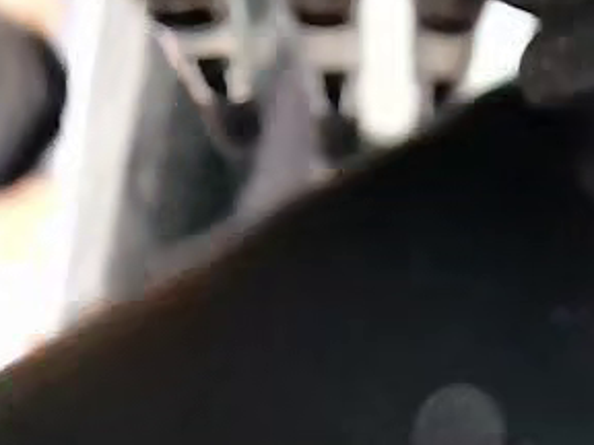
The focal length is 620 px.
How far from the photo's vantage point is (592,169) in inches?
2.77

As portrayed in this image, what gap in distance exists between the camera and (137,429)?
0.065 m

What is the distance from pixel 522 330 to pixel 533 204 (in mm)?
19

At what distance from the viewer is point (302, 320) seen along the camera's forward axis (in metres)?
0.071

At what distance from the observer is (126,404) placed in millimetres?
66

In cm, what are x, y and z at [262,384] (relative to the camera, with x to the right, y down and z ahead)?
(-0.4, 1.8, 6.7)

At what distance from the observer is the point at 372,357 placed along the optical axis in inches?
2.74

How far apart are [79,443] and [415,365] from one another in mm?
36

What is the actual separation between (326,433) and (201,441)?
0.013m

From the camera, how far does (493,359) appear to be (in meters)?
0.070

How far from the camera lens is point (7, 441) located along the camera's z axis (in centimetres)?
6.3

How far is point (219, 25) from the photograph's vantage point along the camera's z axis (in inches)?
4.90

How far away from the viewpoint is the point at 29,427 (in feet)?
0.211

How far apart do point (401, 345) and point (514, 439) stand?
0.65 inches

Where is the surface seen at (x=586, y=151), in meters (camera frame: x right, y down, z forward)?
(0.034, -0.008, 0.071)

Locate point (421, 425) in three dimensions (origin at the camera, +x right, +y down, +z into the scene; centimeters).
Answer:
(1.4, 2.3, 6.7)
